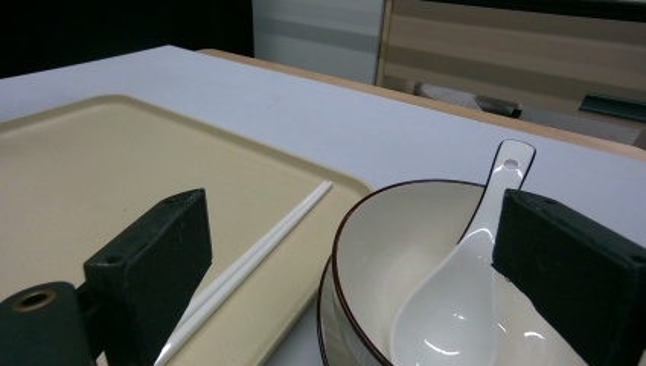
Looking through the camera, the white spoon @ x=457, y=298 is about 5.9 inches away.
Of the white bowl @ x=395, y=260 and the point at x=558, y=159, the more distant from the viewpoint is the point at x=558, y=159.
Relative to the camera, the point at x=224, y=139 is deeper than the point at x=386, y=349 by 7.4 inches.
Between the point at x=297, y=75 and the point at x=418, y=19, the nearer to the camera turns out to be the point at x=297, y=75.
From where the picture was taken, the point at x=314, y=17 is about 56.5 inches away.
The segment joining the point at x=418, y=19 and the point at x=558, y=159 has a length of 45.9 inches.
